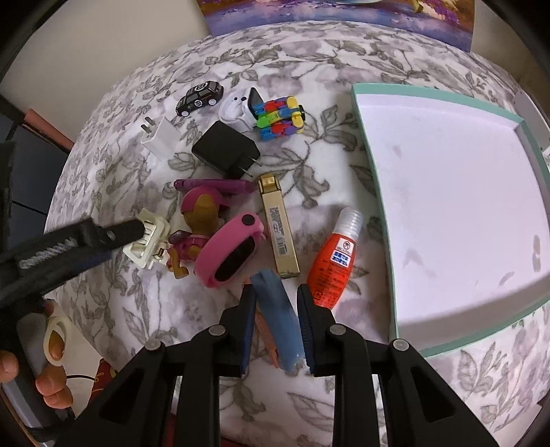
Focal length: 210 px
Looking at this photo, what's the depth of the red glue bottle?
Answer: 134 mm
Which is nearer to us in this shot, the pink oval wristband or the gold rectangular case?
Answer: The pink oval wristband
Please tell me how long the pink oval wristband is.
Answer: 58 mm
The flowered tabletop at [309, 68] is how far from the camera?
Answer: 204 mm
